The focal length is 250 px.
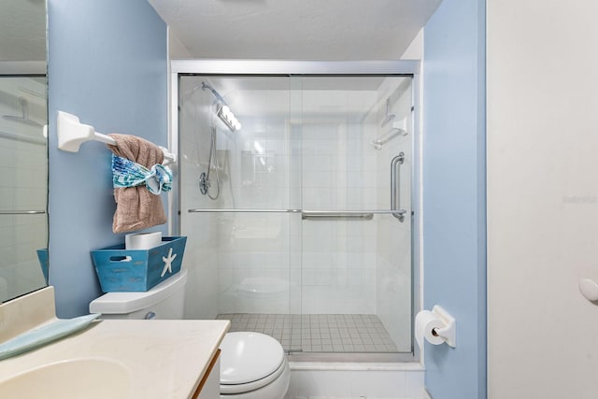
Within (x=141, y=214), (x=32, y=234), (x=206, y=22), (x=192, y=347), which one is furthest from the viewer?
(x=206, y=22)

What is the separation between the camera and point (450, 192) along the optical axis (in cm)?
123

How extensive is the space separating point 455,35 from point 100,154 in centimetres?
165

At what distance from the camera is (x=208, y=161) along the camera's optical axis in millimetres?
1790

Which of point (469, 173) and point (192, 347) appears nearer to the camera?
point (192, 347)

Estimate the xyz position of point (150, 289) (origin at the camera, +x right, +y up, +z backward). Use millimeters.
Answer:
(-601, -364, -1030)

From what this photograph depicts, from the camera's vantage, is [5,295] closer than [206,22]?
Yes

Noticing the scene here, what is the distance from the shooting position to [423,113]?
1.53 meters

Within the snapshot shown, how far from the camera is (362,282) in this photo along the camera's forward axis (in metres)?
1.86

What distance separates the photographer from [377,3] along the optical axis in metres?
1.34

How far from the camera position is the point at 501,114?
0.94 m

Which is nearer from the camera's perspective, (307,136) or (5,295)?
(5,295)

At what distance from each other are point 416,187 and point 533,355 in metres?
0.97

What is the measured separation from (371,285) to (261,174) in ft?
3.73

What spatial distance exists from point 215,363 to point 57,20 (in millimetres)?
1207

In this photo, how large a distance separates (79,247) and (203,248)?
0.88m

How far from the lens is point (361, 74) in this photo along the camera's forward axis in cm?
161

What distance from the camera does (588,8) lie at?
0.66 metres

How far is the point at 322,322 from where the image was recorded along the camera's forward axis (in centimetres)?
176

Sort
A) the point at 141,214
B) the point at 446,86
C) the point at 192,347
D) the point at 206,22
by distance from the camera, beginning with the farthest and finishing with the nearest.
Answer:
the point at 206,22 > the point at 446,86 > the point at 141,214 > the point at 192,347

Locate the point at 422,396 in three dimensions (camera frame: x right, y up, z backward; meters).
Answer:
(0.72, -1.15, -1.48)

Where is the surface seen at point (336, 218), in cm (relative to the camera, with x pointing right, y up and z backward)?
(27, -13, -181)

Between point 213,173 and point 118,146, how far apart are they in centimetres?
79
